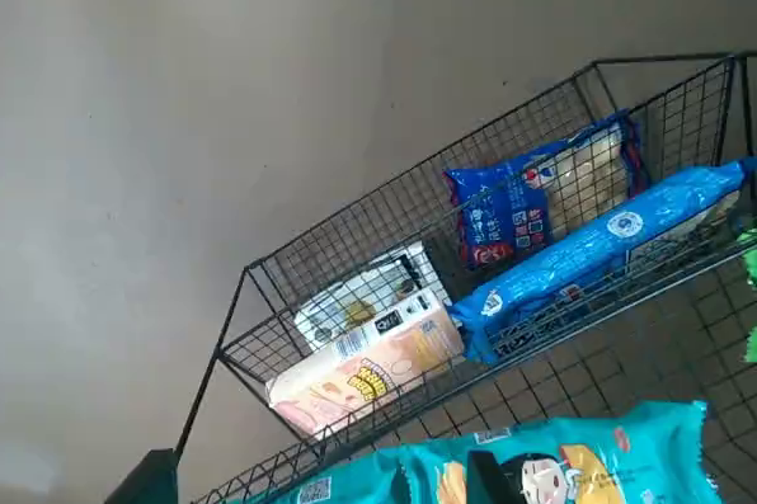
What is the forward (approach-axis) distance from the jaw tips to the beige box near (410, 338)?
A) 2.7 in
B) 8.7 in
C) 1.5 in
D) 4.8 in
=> B
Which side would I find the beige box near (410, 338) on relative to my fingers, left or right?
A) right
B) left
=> A
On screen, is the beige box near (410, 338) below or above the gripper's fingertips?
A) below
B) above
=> B
